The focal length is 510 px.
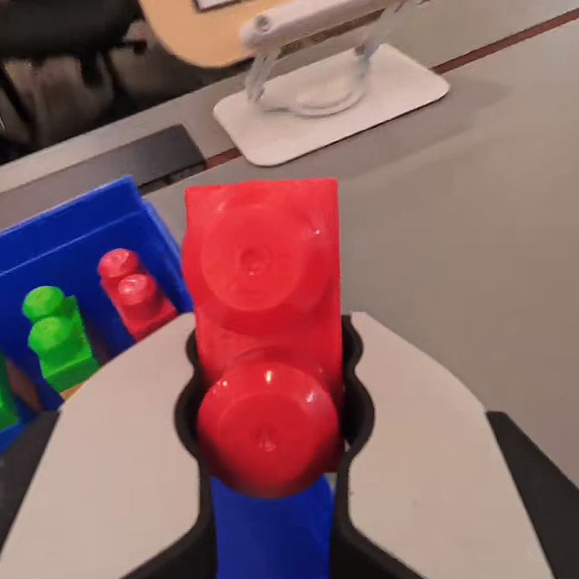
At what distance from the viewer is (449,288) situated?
1.232 ft

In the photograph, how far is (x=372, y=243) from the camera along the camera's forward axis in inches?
16.69

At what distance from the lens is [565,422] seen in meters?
0.288

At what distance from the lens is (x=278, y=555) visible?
25.9 cm

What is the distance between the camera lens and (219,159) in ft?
1.832

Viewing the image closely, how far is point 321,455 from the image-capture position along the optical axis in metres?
0.090

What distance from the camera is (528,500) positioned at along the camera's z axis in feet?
0.237

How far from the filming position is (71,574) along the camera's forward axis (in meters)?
0.060

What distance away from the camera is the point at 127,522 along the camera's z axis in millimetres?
68

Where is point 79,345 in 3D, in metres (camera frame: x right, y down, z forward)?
(-0.130, 0.037, 0.309)

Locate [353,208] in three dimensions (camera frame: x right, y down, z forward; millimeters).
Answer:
(55, -66, 459)

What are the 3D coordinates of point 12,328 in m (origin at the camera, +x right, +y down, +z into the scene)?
(-0.204, 0.032, 0.369)
